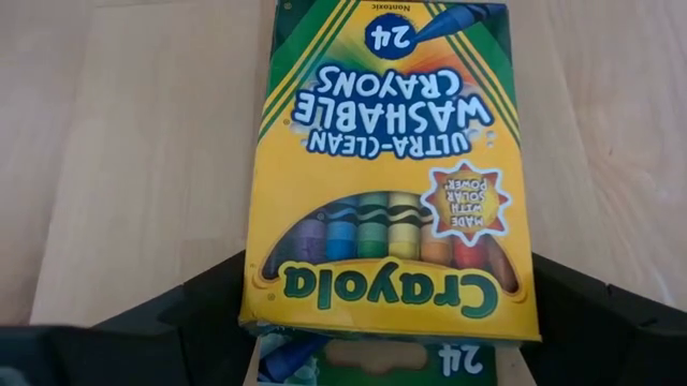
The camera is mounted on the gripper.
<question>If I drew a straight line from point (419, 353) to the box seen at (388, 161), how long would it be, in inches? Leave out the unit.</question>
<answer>2.1</answer>
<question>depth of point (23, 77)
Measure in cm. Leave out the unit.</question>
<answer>13.3</answer>
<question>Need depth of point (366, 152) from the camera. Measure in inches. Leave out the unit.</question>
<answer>3.6</answer>
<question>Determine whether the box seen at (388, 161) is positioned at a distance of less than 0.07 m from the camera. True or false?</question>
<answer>false</answer>
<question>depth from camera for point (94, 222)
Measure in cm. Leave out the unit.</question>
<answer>11.7</answer>
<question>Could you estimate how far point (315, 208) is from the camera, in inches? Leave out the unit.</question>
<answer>3.5</answer>
